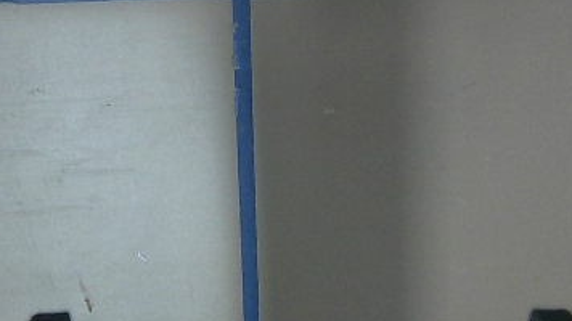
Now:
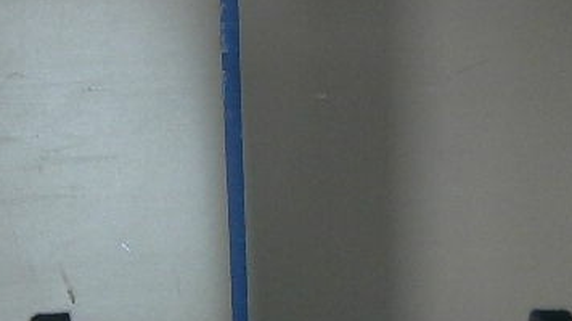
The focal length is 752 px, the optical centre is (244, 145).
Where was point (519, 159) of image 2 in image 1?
[522, 173]
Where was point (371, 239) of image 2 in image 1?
[379, 250]
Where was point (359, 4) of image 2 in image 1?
[366, 23]
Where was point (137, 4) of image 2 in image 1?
[154, 23]
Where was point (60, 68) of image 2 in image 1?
[80, 84]
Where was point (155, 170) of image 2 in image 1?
[170, 183]
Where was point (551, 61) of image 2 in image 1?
[552, 78]
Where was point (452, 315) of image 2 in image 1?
out of view
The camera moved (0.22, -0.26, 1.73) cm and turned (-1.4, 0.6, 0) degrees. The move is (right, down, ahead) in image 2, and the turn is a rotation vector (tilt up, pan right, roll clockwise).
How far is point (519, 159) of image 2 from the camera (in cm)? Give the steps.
Same point in image 1: (522, 173)
Lens distortion: small
With the camera's turn undone = (522, 173) rotated by (1.4, -0.6, 0) degrees = (513, 155)
Disparity in x = 513 - 519 = -6 px, too small to triangulate
Estimated depth ≈ 43.7 cm
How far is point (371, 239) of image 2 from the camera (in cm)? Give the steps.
Same point in image 1: (379, 250)
Lens distortion: small
With the camera's turn undone = (379, 250) rotated by (1.4, -0.6, 0) degrees = (370, 231)
Disparity in y = 231 - 239 = -8 px, too small to triangulate
Estimated depth ≈ 45.3 cm
